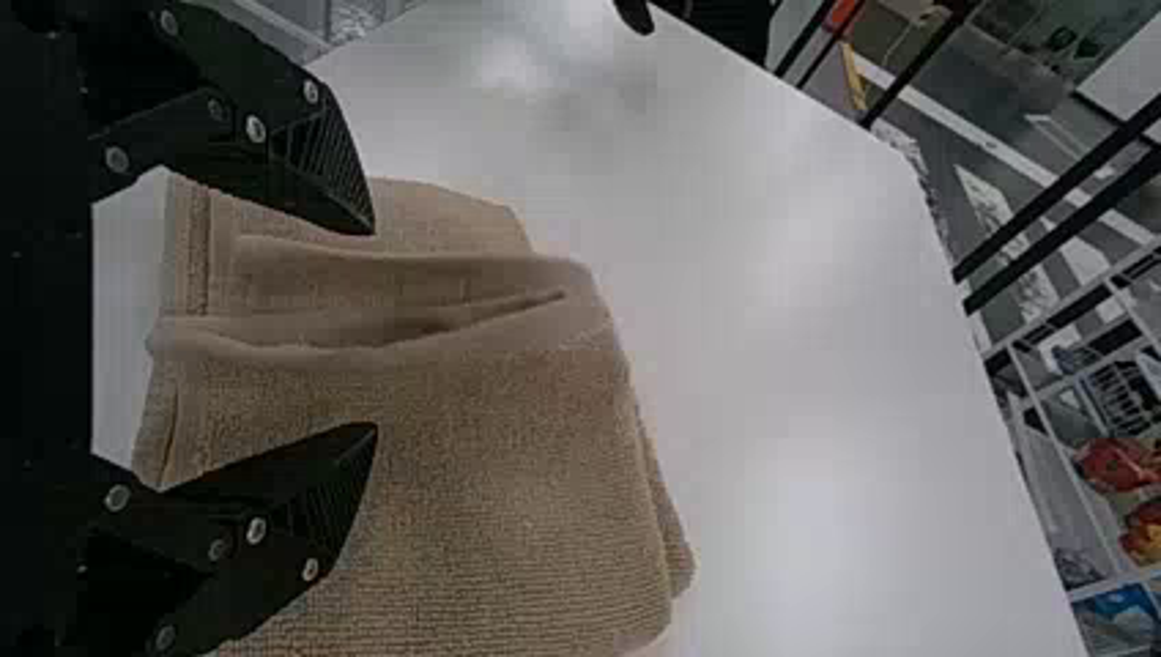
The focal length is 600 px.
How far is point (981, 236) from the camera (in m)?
3.32
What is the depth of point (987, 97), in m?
5.91
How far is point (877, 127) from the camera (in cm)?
384.1
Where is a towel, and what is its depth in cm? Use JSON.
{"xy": [425, 332], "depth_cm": 27.4}
